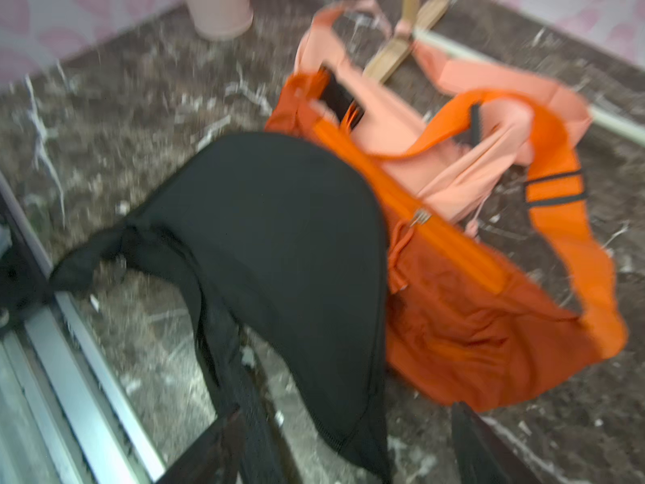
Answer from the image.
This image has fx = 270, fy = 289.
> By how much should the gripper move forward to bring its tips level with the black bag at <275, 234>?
14 centimeters
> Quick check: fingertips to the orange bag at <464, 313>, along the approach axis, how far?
9 centimeters
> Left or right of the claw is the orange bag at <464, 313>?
right
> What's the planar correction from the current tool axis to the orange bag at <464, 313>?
right by 8 centimeters, down by 4 centimeters
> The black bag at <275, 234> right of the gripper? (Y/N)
N
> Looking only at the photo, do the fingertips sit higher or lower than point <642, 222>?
lower
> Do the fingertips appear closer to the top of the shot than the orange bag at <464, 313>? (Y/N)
N
